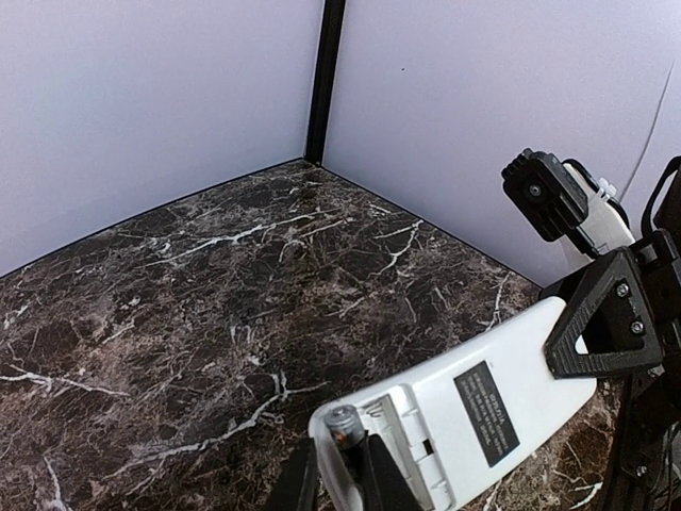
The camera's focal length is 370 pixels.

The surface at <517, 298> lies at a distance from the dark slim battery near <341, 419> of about 47 cm.
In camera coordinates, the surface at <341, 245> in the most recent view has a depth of 53 cm.
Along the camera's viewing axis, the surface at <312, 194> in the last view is 63 cm out.
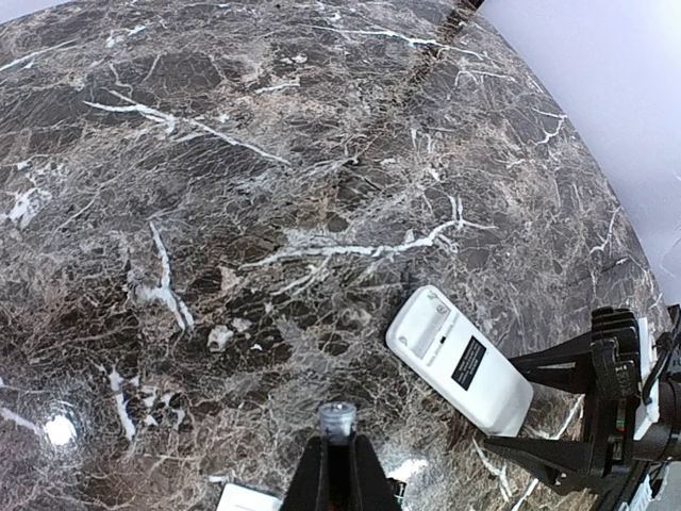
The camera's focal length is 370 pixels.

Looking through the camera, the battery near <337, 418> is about 9 cm away.
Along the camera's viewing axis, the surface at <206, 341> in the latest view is 20 cm out.
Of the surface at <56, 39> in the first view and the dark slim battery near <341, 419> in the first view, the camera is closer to the dark slim battery near <341, 419> in the first view.
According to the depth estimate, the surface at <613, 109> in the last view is 47 cm from the camera.
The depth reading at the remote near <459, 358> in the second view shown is 23 cm.
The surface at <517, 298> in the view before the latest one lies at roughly 48 cm from the camera.
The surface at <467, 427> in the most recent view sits 23 cm from the camera.
